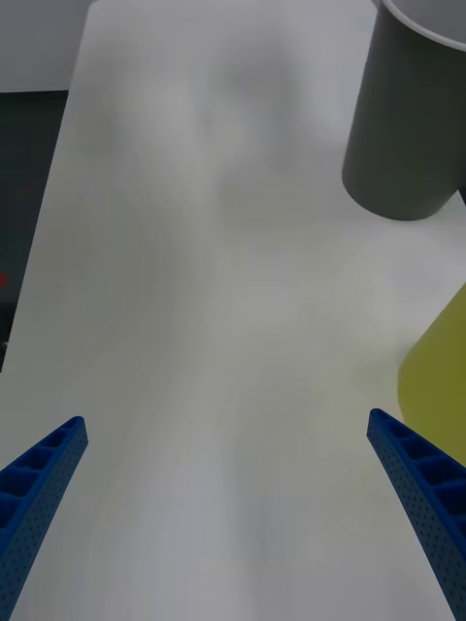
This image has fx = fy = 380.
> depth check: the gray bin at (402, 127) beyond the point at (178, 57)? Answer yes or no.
No.
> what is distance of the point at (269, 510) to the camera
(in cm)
Roughly 36.3 centimetres.
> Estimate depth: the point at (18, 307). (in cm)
Roughly 45.7 centimetres.
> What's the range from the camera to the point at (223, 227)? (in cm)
Roughly 52.9 centimetres.
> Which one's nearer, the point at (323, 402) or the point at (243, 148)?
The point at (323, 402).
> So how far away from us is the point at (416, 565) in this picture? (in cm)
Roughly 34.4 centimetres.
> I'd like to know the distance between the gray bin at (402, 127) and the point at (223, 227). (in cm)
Roughly 24.4 centimetres.
